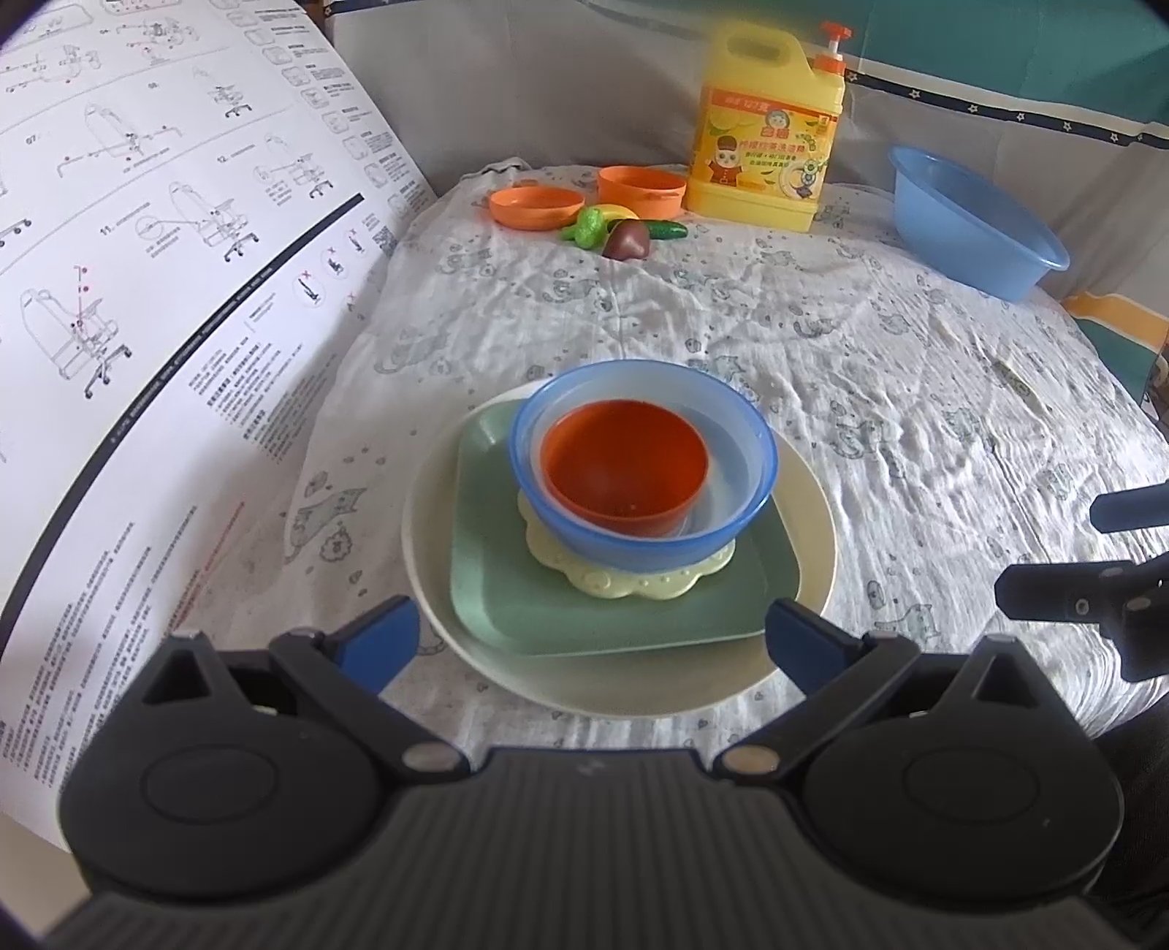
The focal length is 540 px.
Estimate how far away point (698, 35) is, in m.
0.510
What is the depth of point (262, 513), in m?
0.279
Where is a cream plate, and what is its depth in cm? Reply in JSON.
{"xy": [676, 681], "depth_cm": 18.4}
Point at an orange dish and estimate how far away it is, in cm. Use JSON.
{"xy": [517, 213], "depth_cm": 45.4}
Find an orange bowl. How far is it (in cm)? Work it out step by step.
Location: (627, 466)
Edge pixels: (547, 432), (698, 495)
Size in the image = √((698 − 547)² + (495 − 432)²) = 164 px
Actual size ≈ 6.6 cm
Depth = focal length × actual size / size in the image = 540 × 6.6 / 164 = 21.7 cm
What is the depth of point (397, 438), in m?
0.287
